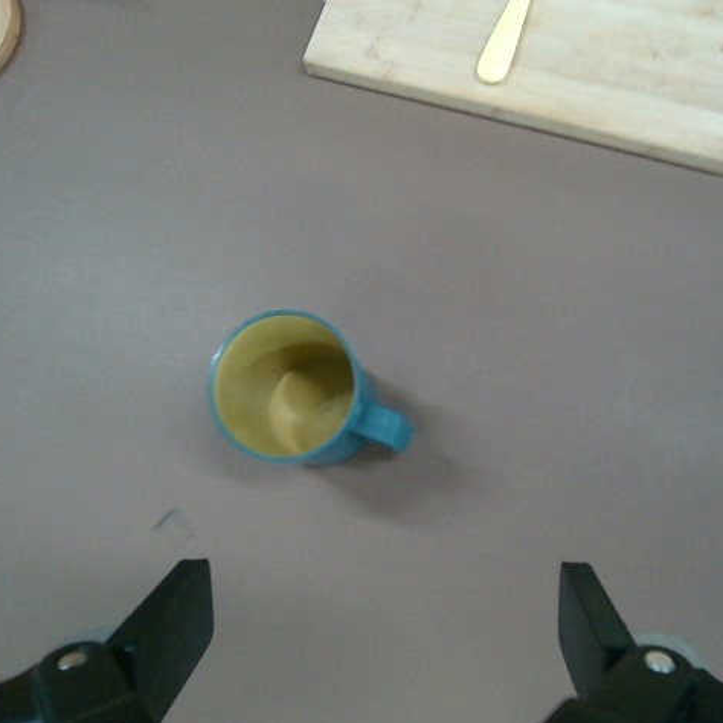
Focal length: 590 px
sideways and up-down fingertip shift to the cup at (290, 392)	Left 8.0 centimeters, then up 2.7 centimeters.
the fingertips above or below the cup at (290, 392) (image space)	Below.
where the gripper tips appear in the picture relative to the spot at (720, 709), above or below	Above.
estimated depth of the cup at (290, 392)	40.5 centimeters.
